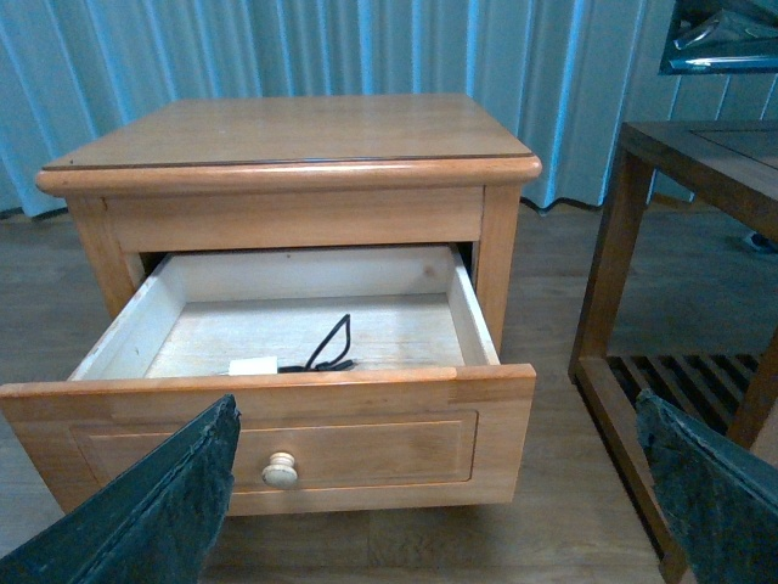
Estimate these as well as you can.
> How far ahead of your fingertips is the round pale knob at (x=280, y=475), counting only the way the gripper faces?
Roughly 16 cm.
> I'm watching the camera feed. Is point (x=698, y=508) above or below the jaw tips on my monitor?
Below.
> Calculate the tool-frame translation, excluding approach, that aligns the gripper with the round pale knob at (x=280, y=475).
9 cm left / 21 cm down.
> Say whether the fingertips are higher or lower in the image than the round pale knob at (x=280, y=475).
Higher.
